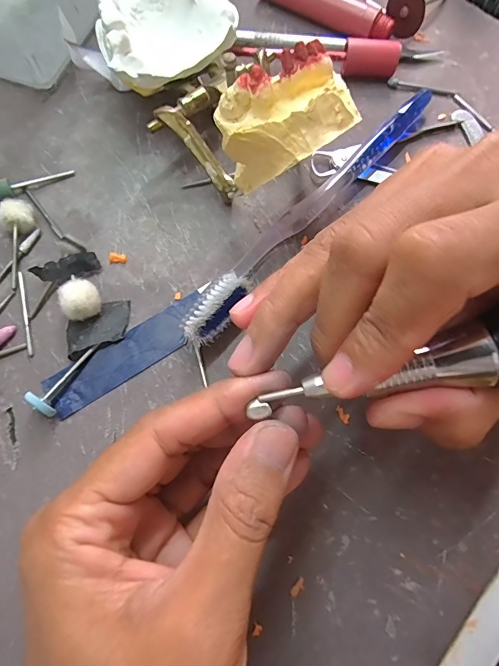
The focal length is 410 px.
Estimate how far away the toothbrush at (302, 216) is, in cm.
20.4
